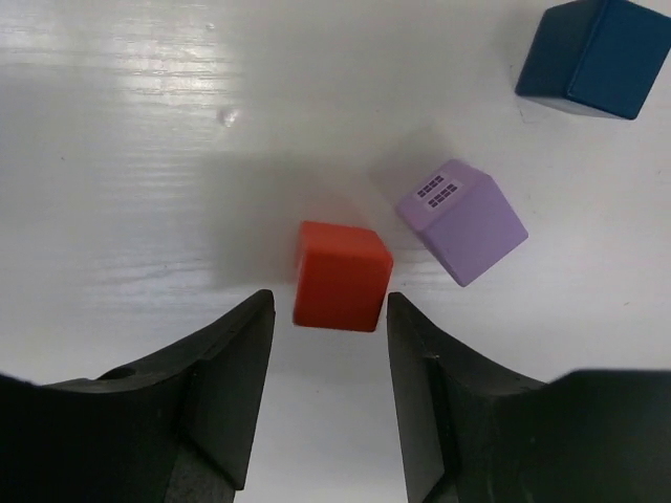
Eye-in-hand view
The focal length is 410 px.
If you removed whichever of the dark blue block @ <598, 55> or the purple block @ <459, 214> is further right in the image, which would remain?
The purple block
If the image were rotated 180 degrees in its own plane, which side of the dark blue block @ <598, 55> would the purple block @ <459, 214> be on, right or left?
Right
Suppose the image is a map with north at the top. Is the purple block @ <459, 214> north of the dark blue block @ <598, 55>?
No
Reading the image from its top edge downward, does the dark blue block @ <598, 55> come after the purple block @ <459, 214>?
No
